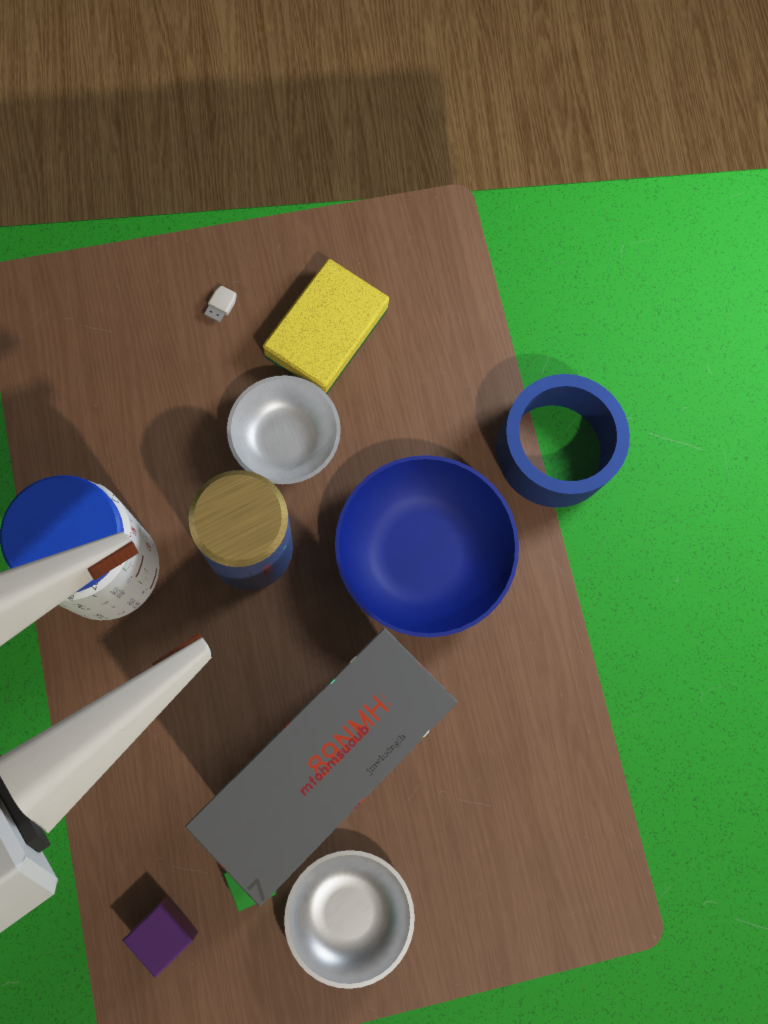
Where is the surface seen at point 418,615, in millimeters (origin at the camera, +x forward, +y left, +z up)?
(774, -26, -79)

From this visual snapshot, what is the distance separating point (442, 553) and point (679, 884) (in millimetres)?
305

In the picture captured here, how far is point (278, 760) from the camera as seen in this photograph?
1.864 ft

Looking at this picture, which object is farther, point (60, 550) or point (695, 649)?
point (695, 649)

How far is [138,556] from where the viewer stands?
693 millimetres

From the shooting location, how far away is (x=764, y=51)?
1.99m

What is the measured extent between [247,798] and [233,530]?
0.18m

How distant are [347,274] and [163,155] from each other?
3.961 ft

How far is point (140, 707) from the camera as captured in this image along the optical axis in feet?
1.41

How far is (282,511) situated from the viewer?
675 mm

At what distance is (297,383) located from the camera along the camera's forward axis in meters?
0.80

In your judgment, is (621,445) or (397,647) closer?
(397,647)

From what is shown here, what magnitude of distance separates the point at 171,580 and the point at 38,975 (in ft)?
0.97

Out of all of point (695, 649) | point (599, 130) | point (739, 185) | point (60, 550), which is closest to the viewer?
point (60, 550)

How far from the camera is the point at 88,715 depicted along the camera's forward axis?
423mm

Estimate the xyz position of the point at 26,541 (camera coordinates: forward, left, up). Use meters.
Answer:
(0.638, 0.225, -0.019)

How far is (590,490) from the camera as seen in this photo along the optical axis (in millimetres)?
768
